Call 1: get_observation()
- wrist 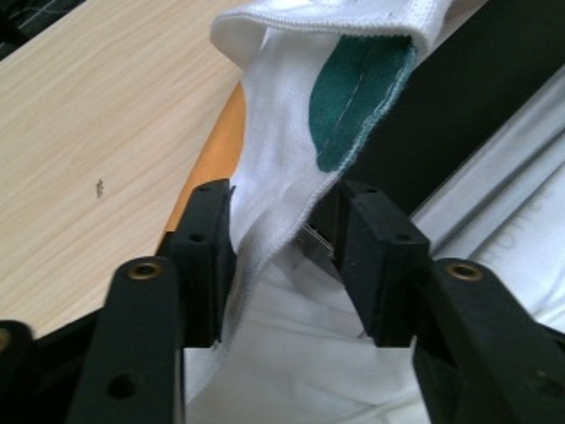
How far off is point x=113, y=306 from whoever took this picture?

It's roughly 6.3 centimeters from the lens.

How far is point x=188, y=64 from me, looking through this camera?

30.5 centimeters or so.

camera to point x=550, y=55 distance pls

Depth: 17.7 centimeters.

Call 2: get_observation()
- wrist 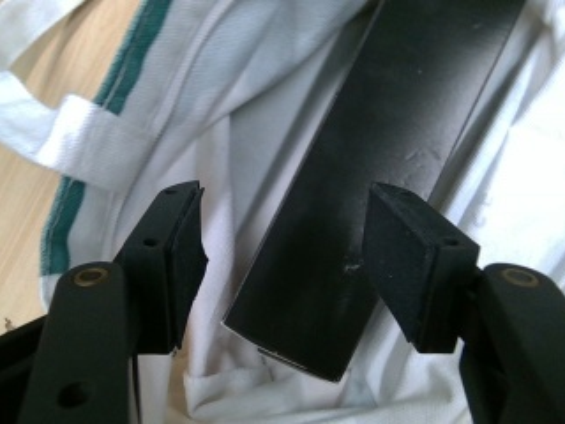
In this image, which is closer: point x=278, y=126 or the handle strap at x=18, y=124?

The closer one is the handle strap at x=18, y=124.

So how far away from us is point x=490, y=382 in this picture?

Estimated at 7.0 centimeters.

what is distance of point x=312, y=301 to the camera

Roughly 14.2 centimeters.

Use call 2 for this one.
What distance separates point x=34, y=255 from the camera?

I'd say 22.0 centimeters.

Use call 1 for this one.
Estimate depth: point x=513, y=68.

Maybe 17.8 centimeters.

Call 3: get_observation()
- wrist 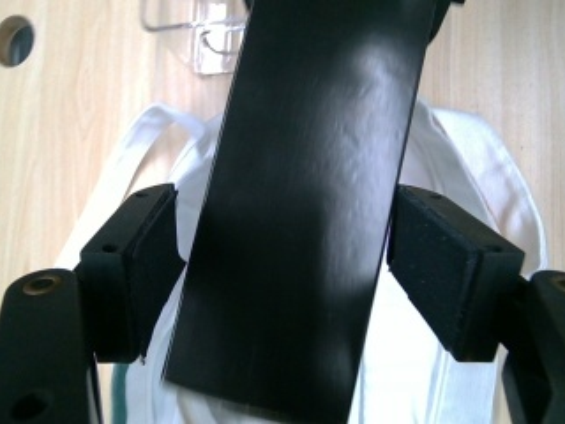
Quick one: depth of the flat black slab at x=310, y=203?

That's 9.2 centimeters.

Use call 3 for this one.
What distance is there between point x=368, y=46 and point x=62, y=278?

About 8.8 centimeters, straight-line.

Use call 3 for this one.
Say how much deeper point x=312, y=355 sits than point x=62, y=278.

About 3.0 centimeters further away.

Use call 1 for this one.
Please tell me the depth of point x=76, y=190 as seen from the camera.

Maybe 27.2 centimeters.

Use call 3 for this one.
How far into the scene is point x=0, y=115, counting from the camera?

Its depth is about 34.2 centimeters.

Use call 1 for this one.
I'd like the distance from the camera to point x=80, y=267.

About 24.4 centimeters from the camera.

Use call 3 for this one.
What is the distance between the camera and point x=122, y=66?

It's 31.9 centimeters away.

